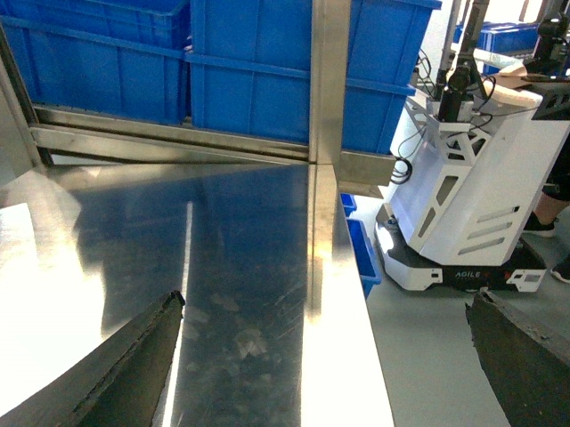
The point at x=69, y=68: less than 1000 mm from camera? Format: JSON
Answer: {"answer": true}
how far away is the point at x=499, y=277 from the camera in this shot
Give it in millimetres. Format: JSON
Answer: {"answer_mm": 1486}
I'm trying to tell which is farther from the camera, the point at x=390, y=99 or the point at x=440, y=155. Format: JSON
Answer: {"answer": "point at x=440, y=155"}
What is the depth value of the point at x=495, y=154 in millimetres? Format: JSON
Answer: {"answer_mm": 1297}
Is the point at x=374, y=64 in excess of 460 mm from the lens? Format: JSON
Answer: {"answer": true}
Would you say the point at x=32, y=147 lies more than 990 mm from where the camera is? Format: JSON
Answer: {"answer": false}
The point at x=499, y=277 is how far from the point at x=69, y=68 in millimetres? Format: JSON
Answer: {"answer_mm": 1637}
